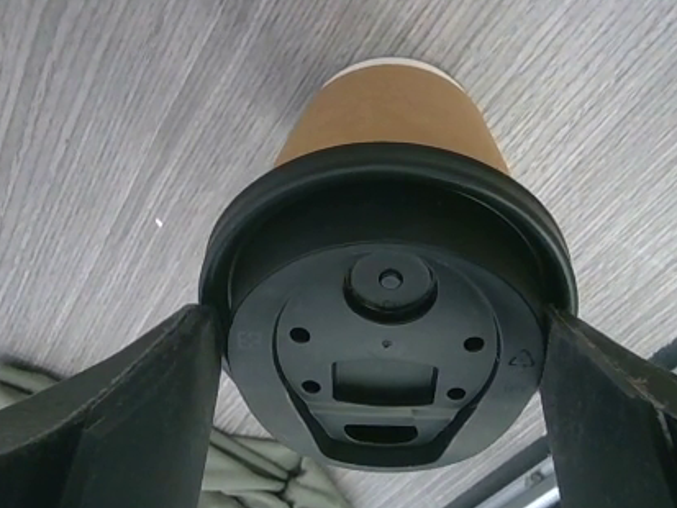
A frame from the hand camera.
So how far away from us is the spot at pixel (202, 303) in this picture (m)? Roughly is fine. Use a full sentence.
The z-distance from the camera to the spot at pixel (202, 303) is 0.14m.
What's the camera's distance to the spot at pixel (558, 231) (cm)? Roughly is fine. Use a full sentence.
The camera sees the spot at pixel (558, 231) at a depth of 13cm.
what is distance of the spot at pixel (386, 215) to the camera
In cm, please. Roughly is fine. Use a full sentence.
The depth of the spot at pixel (386, 215) is 12cm.
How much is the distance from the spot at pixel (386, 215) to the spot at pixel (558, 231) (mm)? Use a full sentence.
The spot at pixel (386, 215) and the spot at pixel (558, 231) sit about 39mm from each other.
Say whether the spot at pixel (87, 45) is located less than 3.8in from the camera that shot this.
no
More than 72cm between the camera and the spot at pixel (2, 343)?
no
